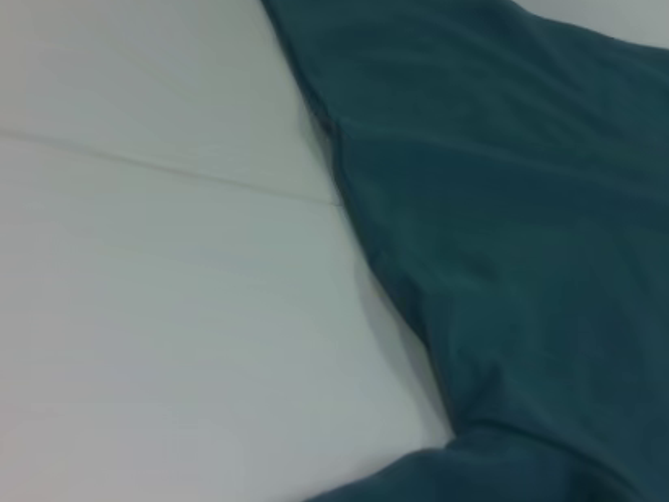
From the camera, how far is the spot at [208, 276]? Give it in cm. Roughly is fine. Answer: 31 cm
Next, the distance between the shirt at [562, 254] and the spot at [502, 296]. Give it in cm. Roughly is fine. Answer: 6 cm
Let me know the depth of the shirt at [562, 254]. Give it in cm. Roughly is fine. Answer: 40 cm
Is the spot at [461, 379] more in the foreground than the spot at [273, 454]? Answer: No
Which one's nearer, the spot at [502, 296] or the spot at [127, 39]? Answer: The spot at [502, 296]
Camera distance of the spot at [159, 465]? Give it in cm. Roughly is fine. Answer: 24 cm
